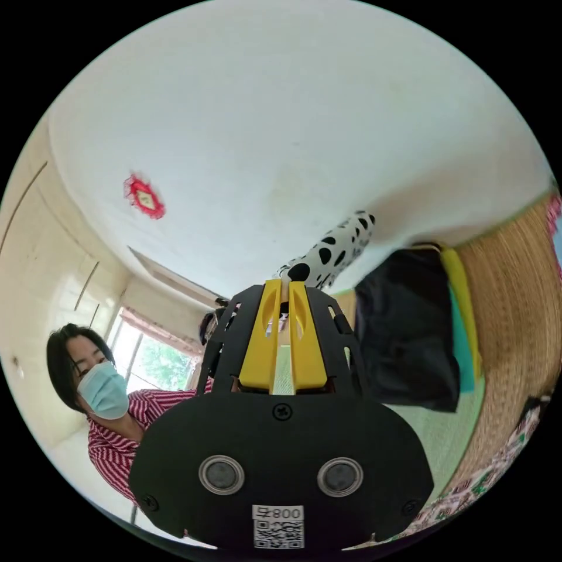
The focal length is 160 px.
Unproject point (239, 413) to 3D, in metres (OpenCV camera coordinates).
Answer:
(-0.013, 0.042, 0.044)

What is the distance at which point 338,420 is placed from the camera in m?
0.042

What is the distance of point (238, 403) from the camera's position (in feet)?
0.154

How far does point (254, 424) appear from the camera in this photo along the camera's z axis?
4.1cm

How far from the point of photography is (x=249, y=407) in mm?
46

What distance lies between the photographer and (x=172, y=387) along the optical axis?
7.060 feet

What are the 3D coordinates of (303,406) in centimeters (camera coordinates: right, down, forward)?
(0.8, 4.0, 4.6)

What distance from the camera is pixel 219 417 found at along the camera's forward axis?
4.2cm

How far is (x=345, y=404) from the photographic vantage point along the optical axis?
0.046 m

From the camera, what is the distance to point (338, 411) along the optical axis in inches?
1.73

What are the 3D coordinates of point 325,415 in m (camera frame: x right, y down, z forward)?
(0.016, 0.043, 0.043)

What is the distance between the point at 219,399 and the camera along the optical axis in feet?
0.155
